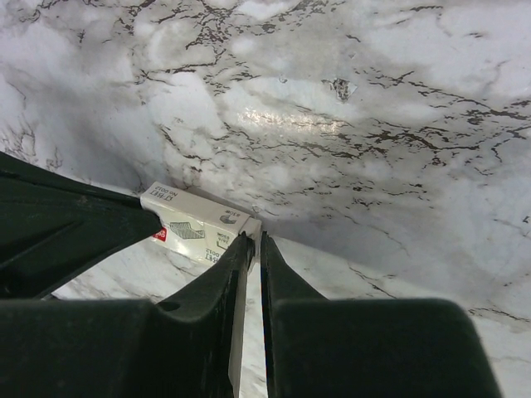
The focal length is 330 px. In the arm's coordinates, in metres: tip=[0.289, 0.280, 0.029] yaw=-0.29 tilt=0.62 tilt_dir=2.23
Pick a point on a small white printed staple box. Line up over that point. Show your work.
Small white printed staple box: at (202, 227)
Going straight down, the gripper lands at: (262, 235)
Error right in the picture ≈ -0.027 m
Error up in the picture ≈ 0.002 m
Picture right, in the arm's axes = (cos(yaw), sin(yaw)) = (cos(-0.29), sin(-0.29)) = (0.958, -0.286)
Picture up, in the arm's axes = (-sin(yaw), cos(yaw)) = (0.286, 0.958)
Move = error right × picture right + error up × picture up = -0.027 × (0.958, -0.286) + 0.002 × (0.286, 0.958) = (-0.025, 0.010) m
New position = tip + move = (0.289, 0.280) + (-0.025, 0.010) = (0.264, 0.290) m
Length of the move = √((-0.025)² + 0.010²) = 0.027 m
Lined up before moving (within 0.02 m)? 0.027 ≥ 0.02, so no
